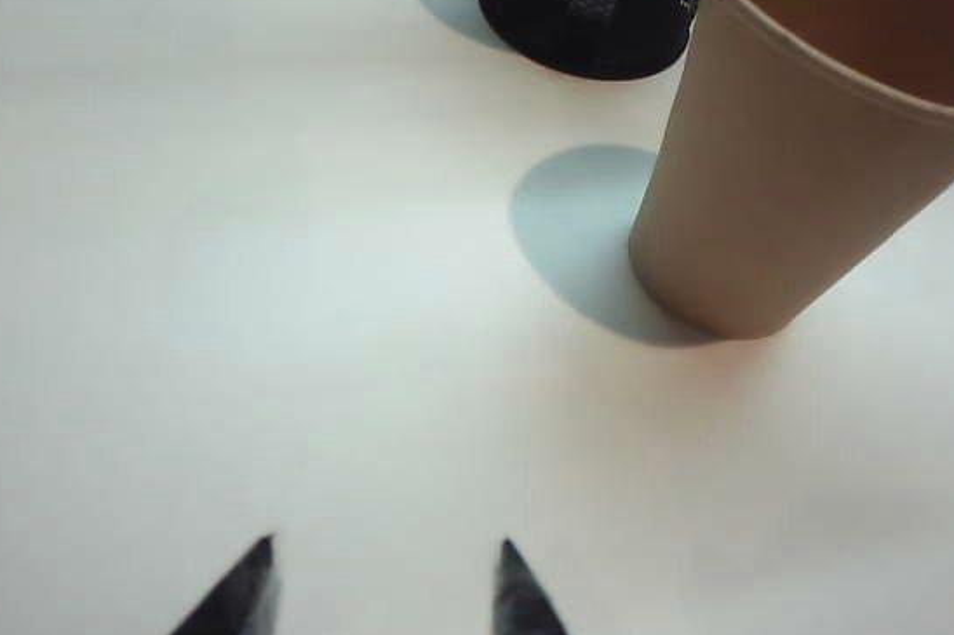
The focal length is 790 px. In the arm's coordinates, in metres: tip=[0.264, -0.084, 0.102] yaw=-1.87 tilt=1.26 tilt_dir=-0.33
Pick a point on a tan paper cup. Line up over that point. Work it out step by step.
Tan paper cup: at (839, 96)
Where the gripper would land: below the image
Offset right in the image ~ 0.076 m
Offset up in the image ~ 0.086 m
Image right, in the arm's axes = (cos(yaw), sin(yaw)) = (cos(-1.87), sin(-1.87)) = (-0.295, -0.956)
Image up, in the arm's axes = (-sin(yaw), cos(yaw)) = (0.956, -0.295)
Move = offset right * image right + offset up * image up = 0.076 * (-0.295, -0.956) + 0.086 * (0.956, -0.295) = (0.060, -0.098) m
Target = tip + move = (0.264, -0.084) + (0.060, -0.098) = (0.324, -0.182) m
Length of the move = sqrt(0.060**2 + (-0.098)**2) = 0.115 m
Lined up already (within 0.02 m)? 0.115 >= 0.02, so no
